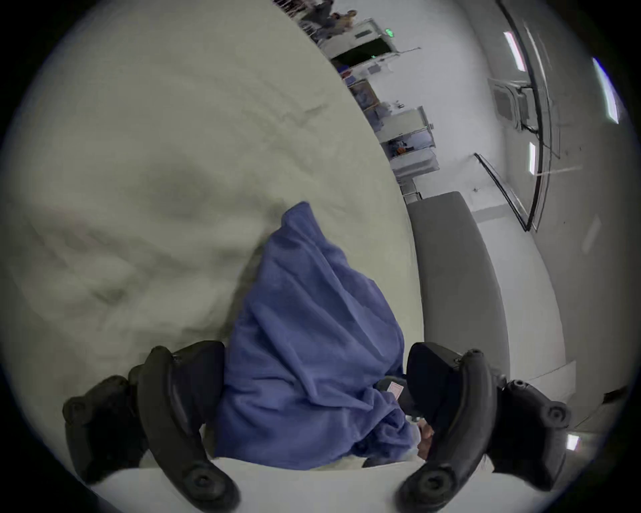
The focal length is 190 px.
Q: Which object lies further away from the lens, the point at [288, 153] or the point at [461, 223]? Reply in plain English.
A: Farther: the point at [461, 223]
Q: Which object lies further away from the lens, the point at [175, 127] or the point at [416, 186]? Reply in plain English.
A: Farther: the point at [416, 186]
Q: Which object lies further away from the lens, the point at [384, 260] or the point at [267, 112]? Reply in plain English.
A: Farther: the point at [384, 260]
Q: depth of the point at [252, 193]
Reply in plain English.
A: 5.4 inches.
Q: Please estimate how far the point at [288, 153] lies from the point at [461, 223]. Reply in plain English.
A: 54.5 inches or so.
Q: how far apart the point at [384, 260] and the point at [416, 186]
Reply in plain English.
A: Approximately 344.7 inches.
